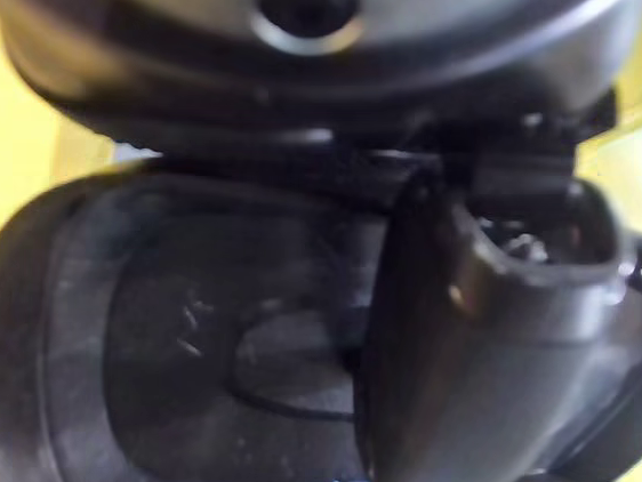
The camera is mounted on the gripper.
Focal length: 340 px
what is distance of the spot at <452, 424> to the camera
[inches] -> Approximately 2.1 inches.
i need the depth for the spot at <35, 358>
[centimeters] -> Maybe 7.4 centimeters.
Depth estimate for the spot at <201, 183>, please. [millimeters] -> 74 millimeters from the camera.
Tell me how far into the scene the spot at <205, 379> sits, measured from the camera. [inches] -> Its depth is about 3.6 inches.
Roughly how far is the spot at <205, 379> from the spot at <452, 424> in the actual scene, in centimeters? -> About 6.5 centimeters.
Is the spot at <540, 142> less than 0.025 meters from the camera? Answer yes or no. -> No.
